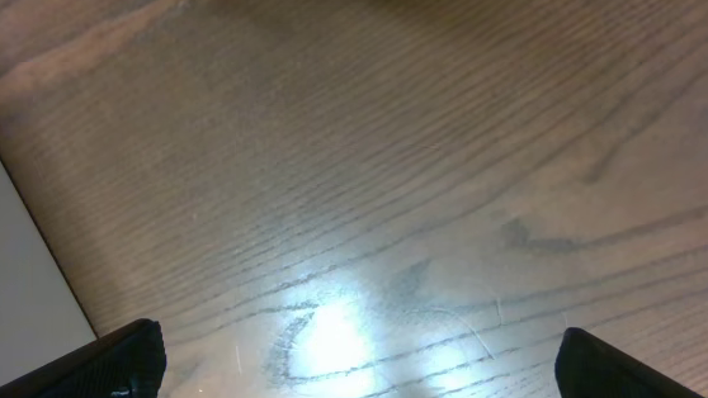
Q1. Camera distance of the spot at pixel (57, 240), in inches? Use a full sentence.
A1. The camera is separated from the spot at pixel (57, 240) by 9.7 in.

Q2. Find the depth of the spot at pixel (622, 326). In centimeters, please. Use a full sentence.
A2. Looking through the camera, the spot at pixel (622, 326) is about 24.7 cm away.

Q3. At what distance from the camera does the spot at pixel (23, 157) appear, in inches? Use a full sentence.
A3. The spot at pixel (23, 157) has a depth from the camera of 9.3 in.

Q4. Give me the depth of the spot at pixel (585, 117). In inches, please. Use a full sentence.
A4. The spot at pixel (585, 117) lies at roughly 8.8 in from the camera.

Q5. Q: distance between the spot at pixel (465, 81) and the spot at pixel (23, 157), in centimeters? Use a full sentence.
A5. Measured point to point, the spot at pixel (465, 81) and the spot at pixel (23, 157) are 25.4 cm apart.

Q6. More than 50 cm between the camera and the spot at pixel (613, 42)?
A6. nope

